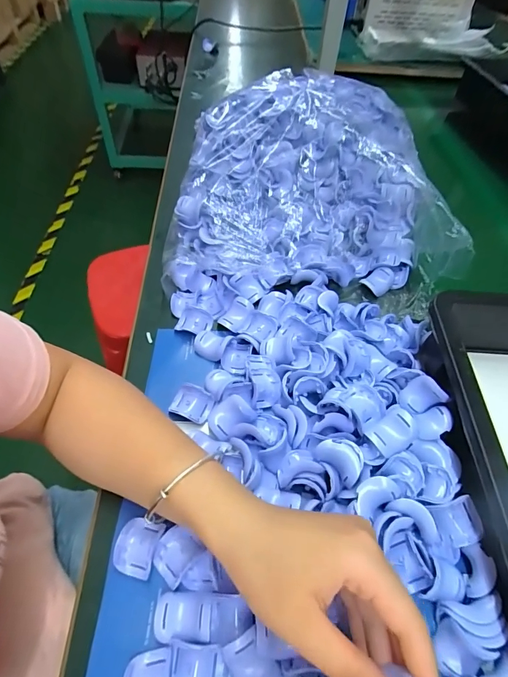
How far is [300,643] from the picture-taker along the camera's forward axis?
19.0cm

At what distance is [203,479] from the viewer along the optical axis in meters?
0.251

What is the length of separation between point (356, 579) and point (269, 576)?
46mm

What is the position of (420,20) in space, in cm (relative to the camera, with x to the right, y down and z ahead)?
(39.9, -76.1, 90.8)

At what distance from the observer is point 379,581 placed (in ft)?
0.610

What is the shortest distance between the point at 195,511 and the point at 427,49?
3.611ft

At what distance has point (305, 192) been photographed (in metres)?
0.532

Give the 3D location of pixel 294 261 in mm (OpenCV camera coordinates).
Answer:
(46, -87, 430)

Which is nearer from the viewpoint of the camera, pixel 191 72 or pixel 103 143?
pixel 191 72

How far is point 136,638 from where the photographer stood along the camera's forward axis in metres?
0.260

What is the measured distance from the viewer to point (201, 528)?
234mm

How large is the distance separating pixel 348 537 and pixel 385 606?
0.033 m

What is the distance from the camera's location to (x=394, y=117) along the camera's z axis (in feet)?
1.768

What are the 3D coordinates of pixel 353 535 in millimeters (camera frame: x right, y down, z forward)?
(52, 103, 198)

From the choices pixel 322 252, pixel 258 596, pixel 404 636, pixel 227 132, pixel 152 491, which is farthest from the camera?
pixel 227 132

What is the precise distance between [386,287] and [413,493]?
251 mm

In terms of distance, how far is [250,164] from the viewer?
51.6 centimetres

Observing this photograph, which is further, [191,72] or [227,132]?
[191,72]

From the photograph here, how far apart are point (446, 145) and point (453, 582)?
0.767 metres

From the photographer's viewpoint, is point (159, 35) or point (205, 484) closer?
point (205, 484)

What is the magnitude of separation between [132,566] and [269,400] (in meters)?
0.170

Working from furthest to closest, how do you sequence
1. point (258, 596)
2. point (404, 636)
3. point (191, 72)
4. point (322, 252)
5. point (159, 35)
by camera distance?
point (159, 35)
point (191, 72)
point (322, 252)
point (258, 596)
point (404, 636)

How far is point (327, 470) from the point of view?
0.298 m
